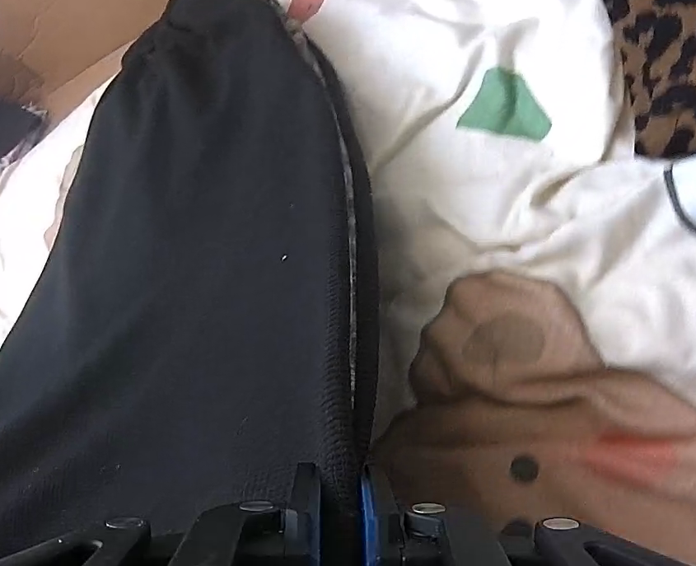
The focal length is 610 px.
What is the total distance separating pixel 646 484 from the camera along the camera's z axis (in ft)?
0.60

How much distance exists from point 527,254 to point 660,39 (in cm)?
12.0

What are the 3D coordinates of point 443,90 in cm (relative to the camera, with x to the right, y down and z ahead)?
(5.3, -10.8, 32.9)

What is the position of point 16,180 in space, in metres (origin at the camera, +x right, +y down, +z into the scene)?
(-0.424, -0.138, 0.697)

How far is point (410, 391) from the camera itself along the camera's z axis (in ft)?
0.84

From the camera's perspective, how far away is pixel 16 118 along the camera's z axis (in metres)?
0.81

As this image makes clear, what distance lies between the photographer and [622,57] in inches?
9.88

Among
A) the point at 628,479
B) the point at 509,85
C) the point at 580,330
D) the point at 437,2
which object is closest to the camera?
the point at 628,479

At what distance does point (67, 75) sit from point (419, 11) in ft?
2.16

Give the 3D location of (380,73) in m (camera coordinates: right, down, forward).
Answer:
(0.021, -0.132, 0.369)

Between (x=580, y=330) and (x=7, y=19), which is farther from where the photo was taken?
(x=7, y=19)

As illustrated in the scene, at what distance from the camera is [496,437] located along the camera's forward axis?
0.22 metres

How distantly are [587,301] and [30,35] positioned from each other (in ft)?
2.73

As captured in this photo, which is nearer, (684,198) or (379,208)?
(684,198)

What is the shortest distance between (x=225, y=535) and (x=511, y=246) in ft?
0.64

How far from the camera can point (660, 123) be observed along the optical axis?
0.695 ft

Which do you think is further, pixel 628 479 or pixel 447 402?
pixel 447 402

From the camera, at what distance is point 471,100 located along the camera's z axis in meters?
0.31

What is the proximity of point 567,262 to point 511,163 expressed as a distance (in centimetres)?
7.2

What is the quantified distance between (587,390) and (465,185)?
122 mm

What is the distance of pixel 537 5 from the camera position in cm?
30.2

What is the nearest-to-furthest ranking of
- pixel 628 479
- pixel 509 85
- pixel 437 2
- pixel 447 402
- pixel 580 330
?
pixel 628 479 < pixel 580 330 < pixel 447 402 < pixel 509 85 < pixel 437 2

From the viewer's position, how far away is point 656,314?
0.20m
